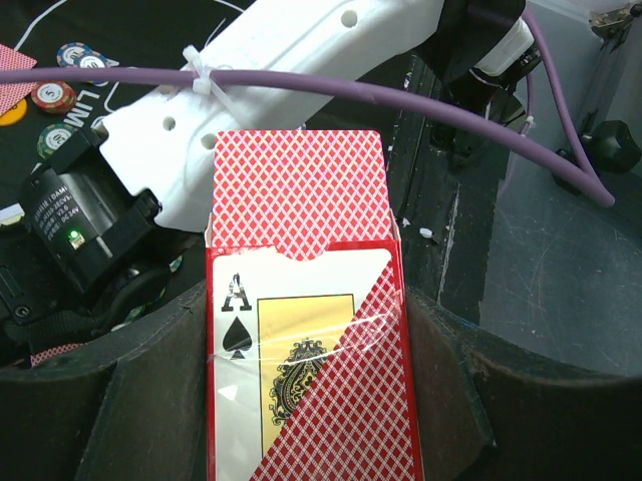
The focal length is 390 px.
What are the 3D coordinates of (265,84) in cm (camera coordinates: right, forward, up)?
(-2.2, 18.0, 7.3)

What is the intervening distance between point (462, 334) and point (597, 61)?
75.2cm

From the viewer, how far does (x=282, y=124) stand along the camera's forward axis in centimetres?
21.0

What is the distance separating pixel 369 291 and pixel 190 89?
13.5cm

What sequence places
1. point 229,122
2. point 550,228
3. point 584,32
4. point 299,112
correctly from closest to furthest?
1. point 229,122
2. point 299,112
3. point 550,228
4. point 584,32

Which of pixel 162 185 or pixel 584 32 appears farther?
pixel 584 32

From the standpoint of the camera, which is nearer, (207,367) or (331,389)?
(207,367)

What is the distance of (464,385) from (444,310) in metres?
0.09

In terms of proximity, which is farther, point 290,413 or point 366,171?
point 366,171

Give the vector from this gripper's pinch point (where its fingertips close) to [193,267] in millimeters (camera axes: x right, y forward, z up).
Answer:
(-130, 281, -8)

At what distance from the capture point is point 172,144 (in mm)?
190

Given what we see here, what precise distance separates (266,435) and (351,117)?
502 mm

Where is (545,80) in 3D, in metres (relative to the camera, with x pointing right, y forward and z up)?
(0.365, 0.612, 0.257)

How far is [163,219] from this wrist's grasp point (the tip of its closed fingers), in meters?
0.09

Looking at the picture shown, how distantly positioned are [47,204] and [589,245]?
0.61 meters

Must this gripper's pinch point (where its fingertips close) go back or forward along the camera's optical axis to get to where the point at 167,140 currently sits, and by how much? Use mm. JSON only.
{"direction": "forward", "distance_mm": 42}

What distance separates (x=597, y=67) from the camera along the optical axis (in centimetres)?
61.2

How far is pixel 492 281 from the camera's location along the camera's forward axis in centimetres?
48.8

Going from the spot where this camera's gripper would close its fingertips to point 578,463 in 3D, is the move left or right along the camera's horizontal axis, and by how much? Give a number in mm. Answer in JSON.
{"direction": "right", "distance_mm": 21}

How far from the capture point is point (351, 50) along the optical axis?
0.19 meters

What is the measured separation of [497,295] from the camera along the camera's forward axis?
48.3cm

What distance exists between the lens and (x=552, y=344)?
18.74 inches

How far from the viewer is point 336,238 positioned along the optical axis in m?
0.13

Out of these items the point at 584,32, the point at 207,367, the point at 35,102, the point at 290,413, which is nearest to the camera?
the point at 207,367

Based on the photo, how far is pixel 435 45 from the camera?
236mm

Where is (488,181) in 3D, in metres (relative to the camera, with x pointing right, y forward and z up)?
(0.238, 0.534, 0.084)

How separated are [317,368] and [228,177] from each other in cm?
7.2
